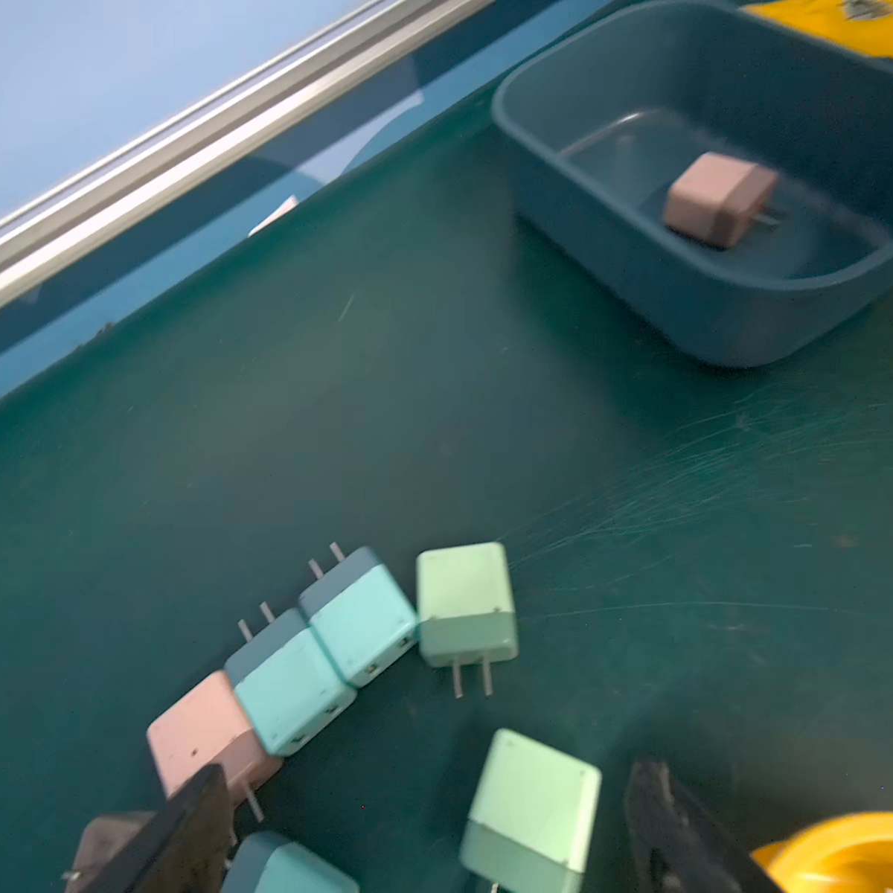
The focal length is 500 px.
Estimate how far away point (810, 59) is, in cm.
27.9
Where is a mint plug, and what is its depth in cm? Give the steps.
Position in the image: (534, 803)
Edge pixels: (472, 801), (592, 833)
Size in the image = √((592 - 472)² + (833 - 801)²) = 124 px
Actual size ≈ 4.1 cm
Depth = focal length · actual size / size in the image = 500 · 4.1 / 124 = 16.5 cm
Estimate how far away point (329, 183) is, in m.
0.400
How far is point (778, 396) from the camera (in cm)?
24.9
